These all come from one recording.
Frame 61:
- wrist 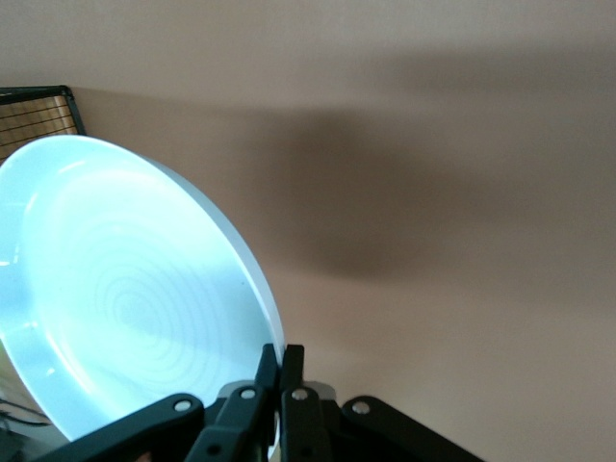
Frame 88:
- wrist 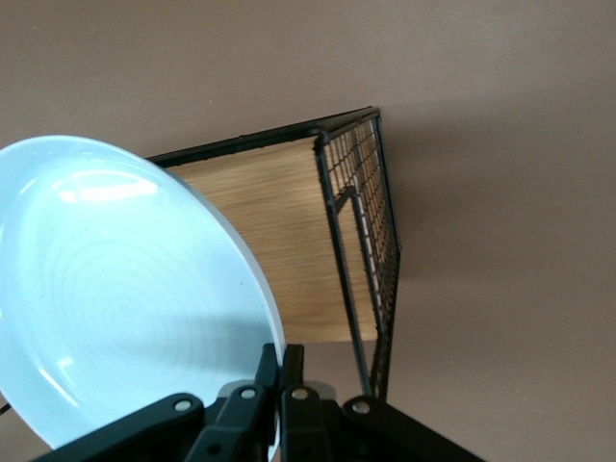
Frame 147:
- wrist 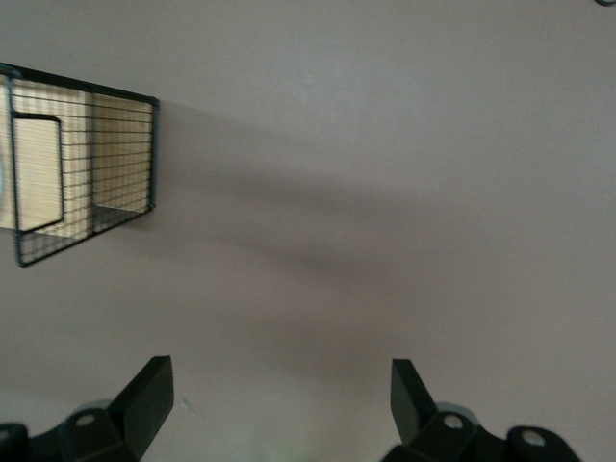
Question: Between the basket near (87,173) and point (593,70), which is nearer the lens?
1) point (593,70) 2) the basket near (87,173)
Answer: 2

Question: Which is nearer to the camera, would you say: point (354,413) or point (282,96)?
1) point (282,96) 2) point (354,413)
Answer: 1

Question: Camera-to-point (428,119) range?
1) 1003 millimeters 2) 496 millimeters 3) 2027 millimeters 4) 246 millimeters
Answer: 2

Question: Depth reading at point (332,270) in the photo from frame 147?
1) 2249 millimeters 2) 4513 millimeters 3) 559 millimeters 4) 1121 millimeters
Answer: 3

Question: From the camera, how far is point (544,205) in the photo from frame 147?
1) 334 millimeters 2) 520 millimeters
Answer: 2

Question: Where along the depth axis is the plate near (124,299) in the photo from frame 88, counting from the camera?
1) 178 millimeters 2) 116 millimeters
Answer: 1

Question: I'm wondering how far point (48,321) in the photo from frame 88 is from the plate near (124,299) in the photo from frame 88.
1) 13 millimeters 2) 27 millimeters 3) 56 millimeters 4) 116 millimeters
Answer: 3

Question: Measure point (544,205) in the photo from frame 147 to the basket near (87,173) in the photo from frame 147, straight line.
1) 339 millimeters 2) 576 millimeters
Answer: 2

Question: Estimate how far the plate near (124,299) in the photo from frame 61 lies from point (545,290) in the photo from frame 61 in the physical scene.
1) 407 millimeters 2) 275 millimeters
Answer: 1

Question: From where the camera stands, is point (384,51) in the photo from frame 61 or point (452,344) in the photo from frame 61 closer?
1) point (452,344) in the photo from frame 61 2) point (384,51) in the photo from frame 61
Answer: 2

